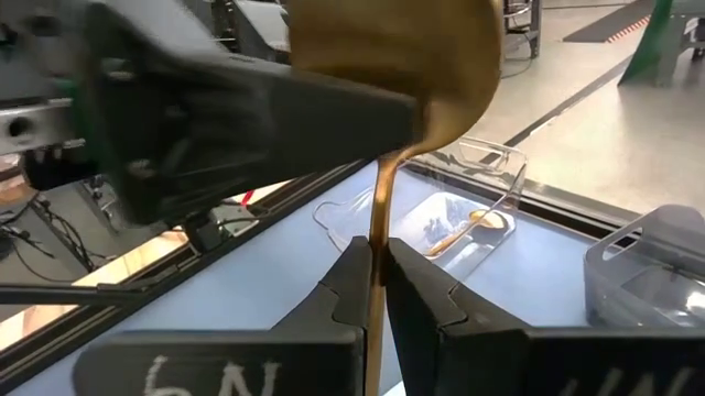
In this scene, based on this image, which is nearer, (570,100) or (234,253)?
(234,253)

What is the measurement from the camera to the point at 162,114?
0.309 feet

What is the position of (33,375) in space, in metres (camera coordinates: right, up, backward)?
(-0.433, -0.248, -0.486)

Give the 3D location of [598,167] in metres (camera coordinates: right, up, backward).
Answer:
(1.295, 0.141, -1.850)

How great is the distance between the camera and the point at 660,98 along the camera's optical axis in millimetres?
2238

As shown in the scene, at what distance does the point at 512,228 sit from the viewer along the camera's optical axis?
0.50 m

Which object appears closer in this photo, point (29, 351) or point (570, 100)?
point (29, 351)

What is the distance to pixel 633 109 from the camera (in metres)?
2.21

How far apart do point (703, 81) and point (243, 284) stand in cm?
309.0

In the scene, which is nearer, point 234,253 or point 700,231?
point 700,231

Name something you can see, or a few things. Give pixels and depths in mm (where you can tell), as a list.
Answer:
- gold spoon (386, 66): 101 mm
- clear bin (457, 215)

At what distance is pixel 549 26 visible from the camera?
12.897 feet

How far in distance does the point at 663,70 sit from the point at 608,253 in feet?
9.62

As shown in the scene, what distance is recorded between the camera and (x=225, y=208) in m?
0.67

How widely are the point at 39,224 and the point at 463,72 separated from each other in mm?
1760

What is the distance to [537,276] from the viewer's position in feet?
1.40

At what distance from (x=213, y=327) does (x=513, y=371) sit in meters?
0.51

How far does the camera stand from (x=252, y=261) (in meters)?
0.58
